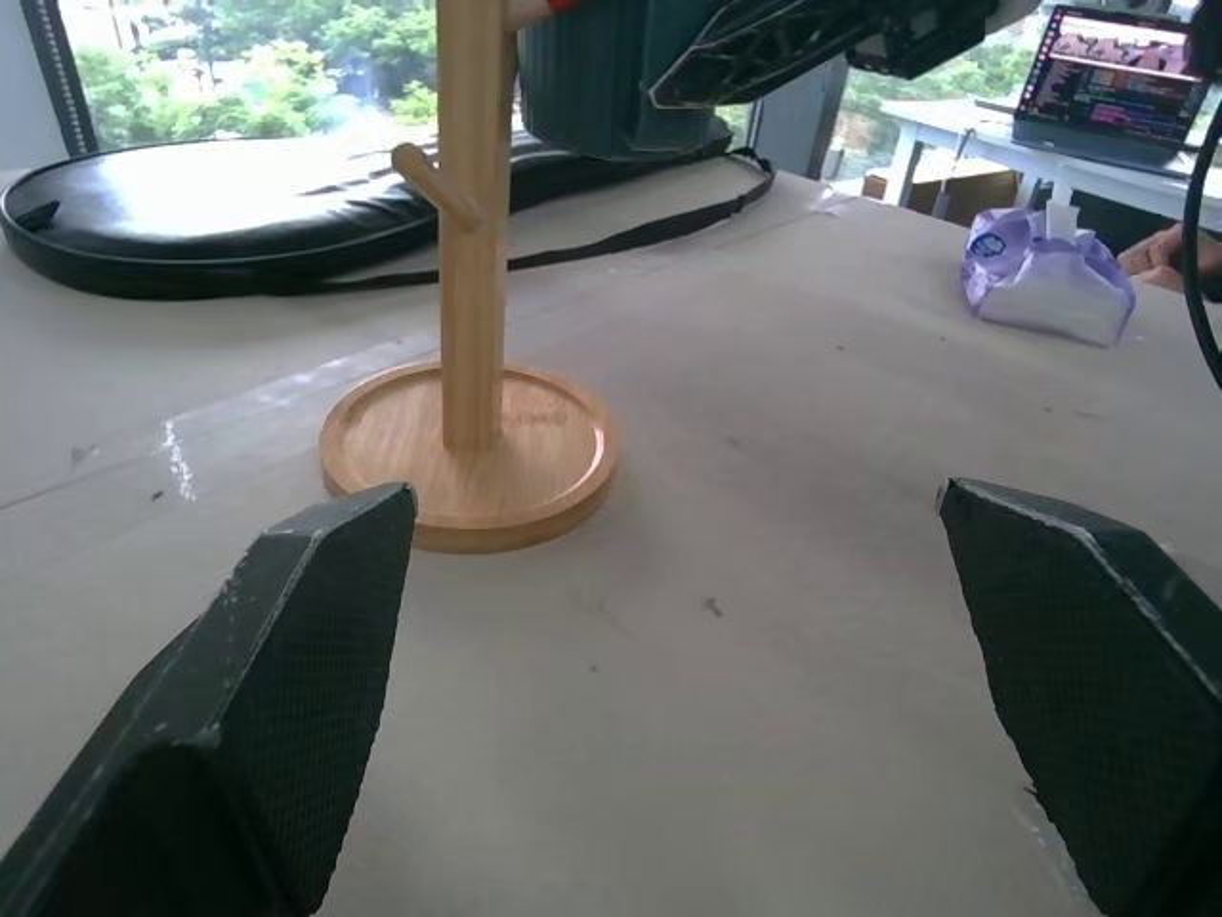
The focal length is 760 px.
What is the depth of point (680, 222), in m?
0.570
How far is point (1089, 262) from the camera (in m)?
0.501
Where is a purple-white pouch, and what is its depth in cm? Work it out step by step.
Position in the image: (1033, 277)
Edges: (1039, 329), (1066, 208)
Span in pixels = sqrt((1066 - 1039)^2 + (329 - 208)^2) = 124 px
Physical span: about 7.8 cm
Depth = focal length * physical span / span in pixels = 760 * 7.8 / 124 = 47.8 cm
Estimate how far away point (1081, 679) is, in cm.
7.0
